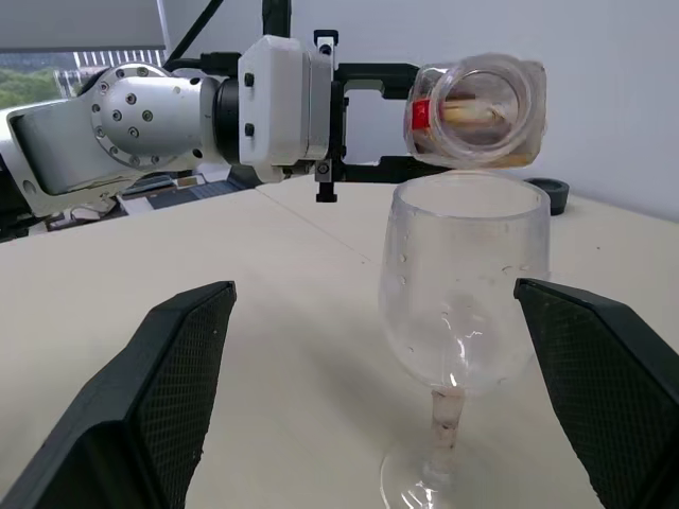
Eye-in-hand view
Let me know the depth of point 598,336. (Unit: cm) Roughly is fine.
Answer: 7 centimeters
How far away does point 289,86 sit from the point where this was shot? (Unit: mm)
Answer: 182 millimeters
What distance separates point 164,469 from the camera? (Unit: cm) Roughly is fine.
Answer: 6 centimeters
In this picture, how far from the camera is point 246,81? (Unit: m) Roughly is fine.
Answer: 0.19 meters
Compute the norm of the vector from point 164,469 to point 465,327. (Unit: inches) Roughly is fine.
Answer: 5 inches
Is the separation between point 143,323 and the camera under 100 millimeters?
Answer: yes
